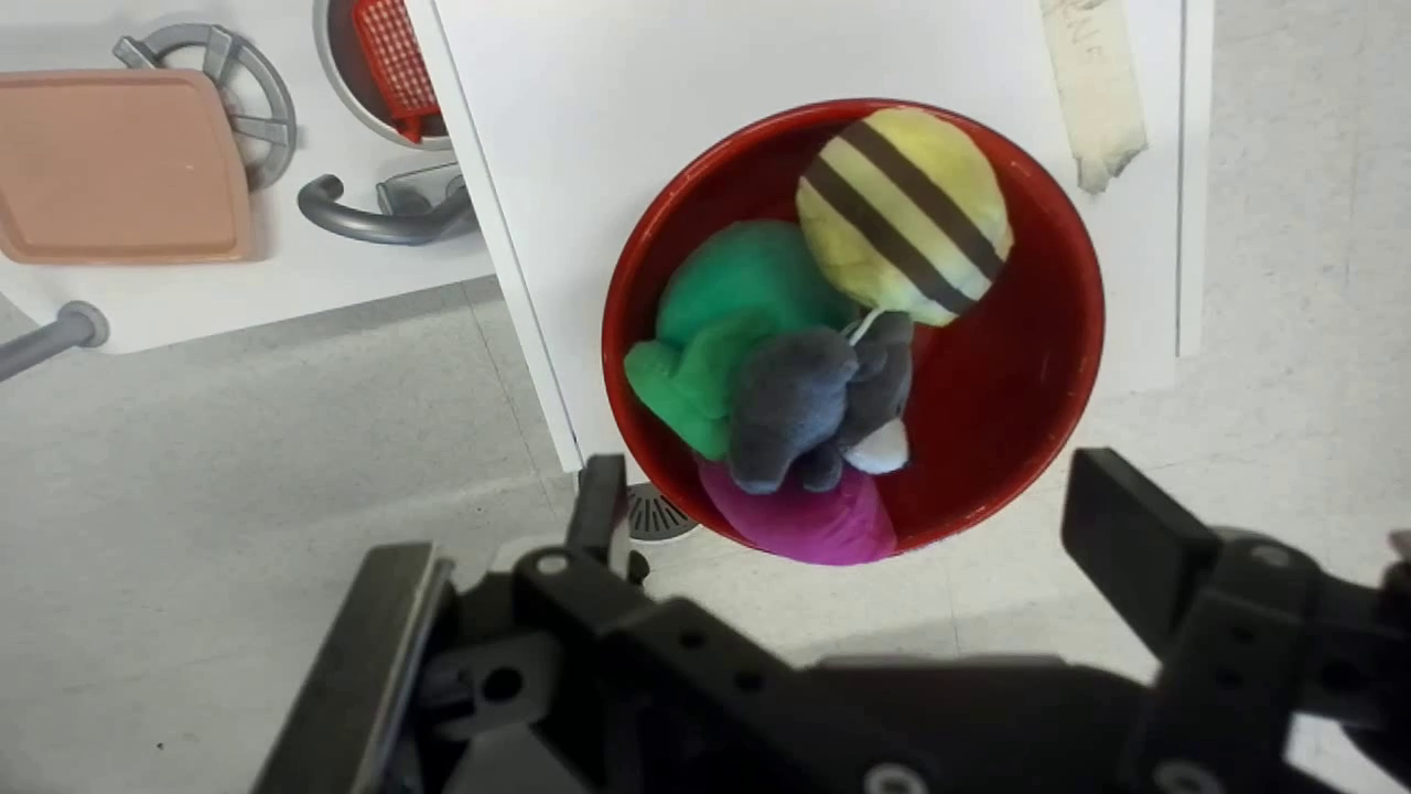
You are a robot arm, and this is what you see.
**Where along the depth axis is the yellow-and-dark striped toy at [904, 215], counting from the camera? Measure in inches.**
Its depth is about 8 inches.

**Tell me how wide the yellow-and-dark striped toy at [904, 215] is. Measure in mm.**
I'd put it at 49 millimetres.

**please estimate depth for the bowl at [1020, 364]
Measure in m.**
About 0.28 metres.

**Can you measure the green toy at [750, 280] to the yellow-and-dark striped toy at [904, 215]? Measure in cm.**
I get 6 centimetres.

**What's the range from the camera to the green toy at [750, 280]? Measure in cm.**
Somewhere near 25 centimetres.

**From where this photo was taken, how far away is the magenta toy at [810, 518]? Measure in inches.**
The depth is 10 inches.

